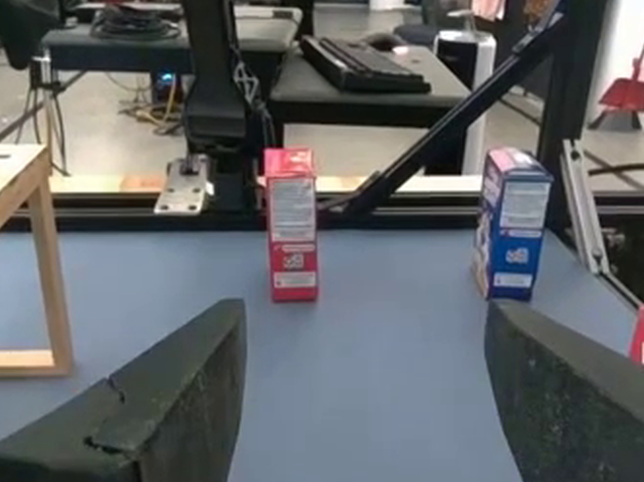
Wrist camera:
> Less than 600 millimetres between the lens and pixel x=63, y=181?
nope
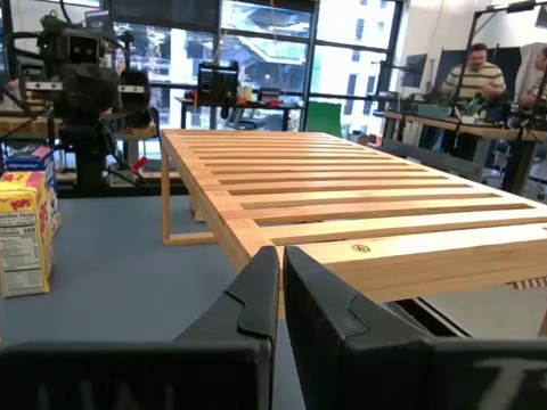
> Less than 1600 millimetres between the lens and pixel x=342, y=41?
nope
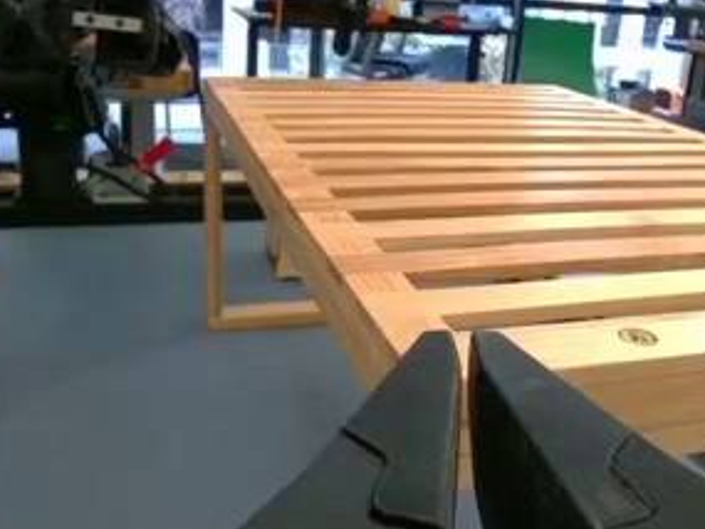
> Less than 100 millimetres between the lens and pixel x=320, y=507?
yep
